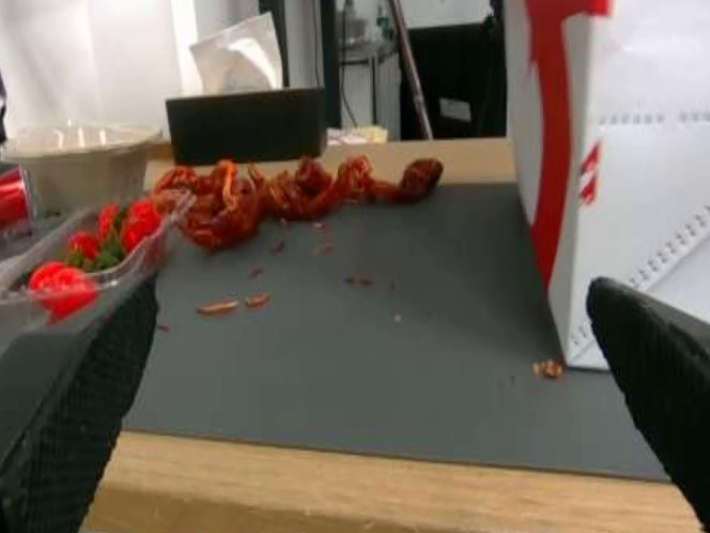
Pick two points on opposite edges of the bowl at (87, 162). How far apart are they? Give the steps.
Physical size ≈ 13.2 cm
Edge pixels: (25, 174), (151, 151)
Size in the image = √((151 - 25)² + (174 - 151)²) = 128 px
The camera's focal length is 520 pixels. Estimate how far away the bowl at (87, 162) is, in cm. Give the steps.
Depth = focal length · physical size / size in the image = 520 · 13.2 / 128 = 53.6 cm
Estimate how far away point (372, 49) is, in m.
1.893
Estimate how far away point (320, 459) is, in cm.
23.8
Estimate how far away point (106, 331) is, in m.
0.096
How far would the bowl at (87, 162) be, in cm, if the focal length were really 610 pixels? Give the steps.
Depth = focal length · physical size / size in the image = 610 · 13.2 / 128 = 62.9 cm
